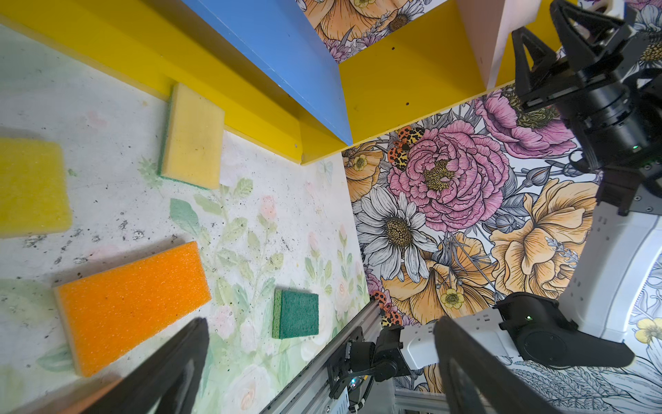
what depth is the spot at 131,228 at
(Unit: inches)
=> About 9.6 in.
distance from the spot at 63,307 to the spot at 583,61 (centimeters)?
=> Best guess: 54.1 cm.
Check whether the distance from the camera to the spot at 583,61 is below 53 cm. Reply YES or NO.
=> YES
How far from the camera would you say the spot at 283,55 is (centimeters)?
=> The spot at 283,55 sits about 32.3 cm away.
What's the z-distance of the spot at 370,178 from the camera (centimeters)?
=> Around 90.4 cm.
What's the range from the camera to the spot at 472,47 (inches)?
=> Estimated at 16.5 in.
